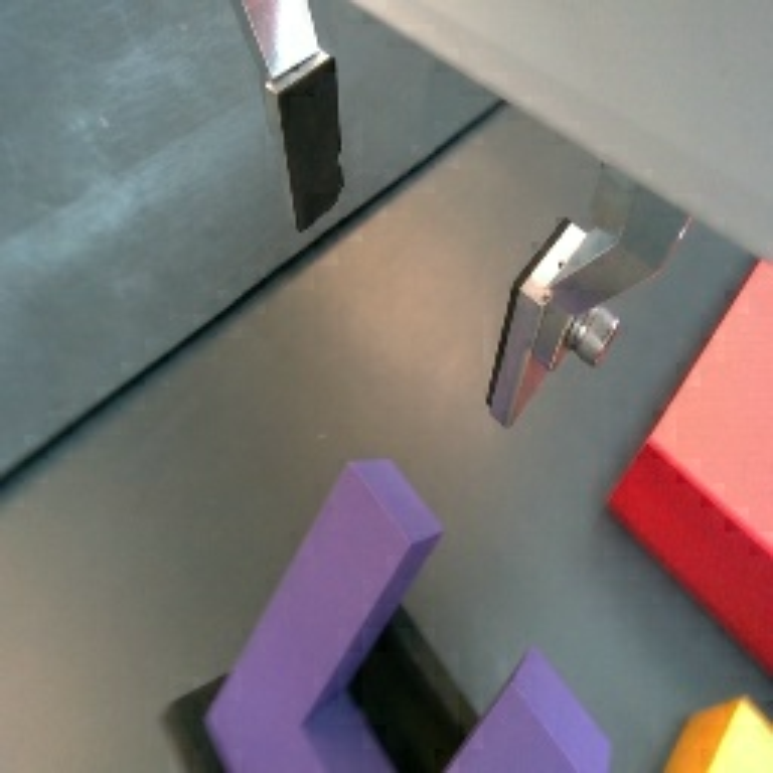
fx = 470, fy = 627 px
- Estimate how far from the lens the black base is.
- 175 mm
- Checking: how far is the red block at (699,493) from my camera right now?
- 202 mm
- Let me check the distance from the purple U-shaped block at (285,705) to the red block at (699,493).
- 182 mm
